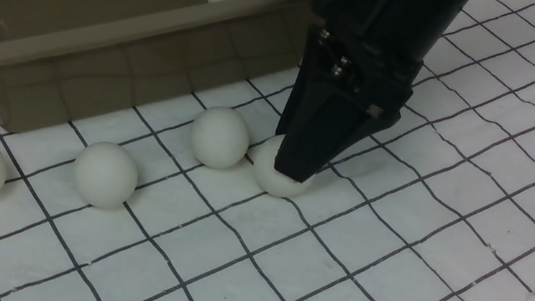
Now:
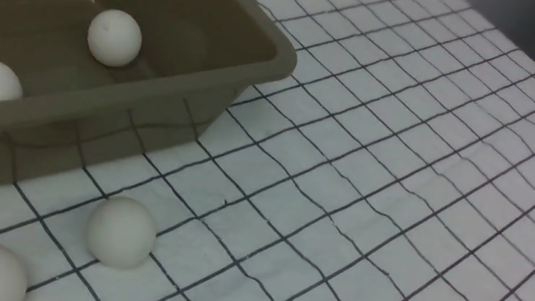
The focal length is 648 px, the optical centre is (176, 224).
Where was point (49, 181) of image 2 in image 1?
[162, 104]
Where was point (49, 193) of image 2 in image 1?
[162, 114]
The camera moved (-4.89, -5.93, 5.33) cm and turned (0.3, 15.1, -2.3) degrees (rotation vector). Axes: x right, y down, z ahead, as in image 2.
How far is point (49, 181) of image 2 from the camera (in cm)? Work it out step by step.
In image 1: (162, 104)
Lens distortion: small
Without the rotation = (162, 104) rotated by (-0.3, -15.1, 2.3) degrees = (-9, 99)
Parallax in y = 99 - 181 = -82 px
Pixels from centre = 99 - 224 = -125 px
Depth = (focal length × move down - pixels from centre × move ahead) / parallax = (648 × (-5.93) - (-125) × 5.33) / (-82) = (-3842.64 - (-666.25)) / (-82) = -3176.39 / (-82) = 38.7 cm
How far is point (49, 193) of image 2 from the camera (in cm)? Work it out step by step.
In image 1: (162, 114)
Lens distortion: small
Without the rotation = (162, 114) rotated by (-0.3, -15.1, 2.3) degrees = (-9, 109)
Parallax in y = 109 - 193 = -84 px
Pixels from centre = 109 - 224 = -115 px
Depth = (focal length × move down - pixels from centre × move ahead) / parallax = (648 × (-5.93) - (-115) × 5.33) / (-84) = (-3842.64 - (-612.95)) / (-84) = -3229.69 / (-84) = 38.4 cm
